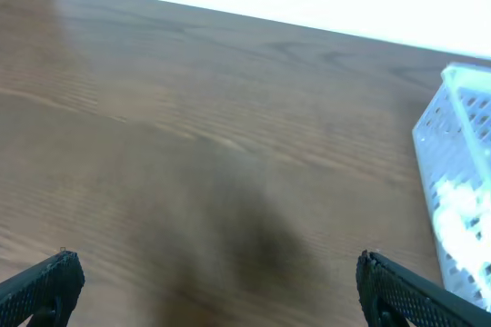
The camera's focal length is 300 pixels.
Question: How far does the TCP still need to travel forward to reach the level of the white basket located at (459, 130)? Tell me briefly.
Answer: About 196 mm.

Question: Could you tell me how far to the left or right the white basket is from the fingers? Tell me briefly.
Answer: Around 234 mm right.

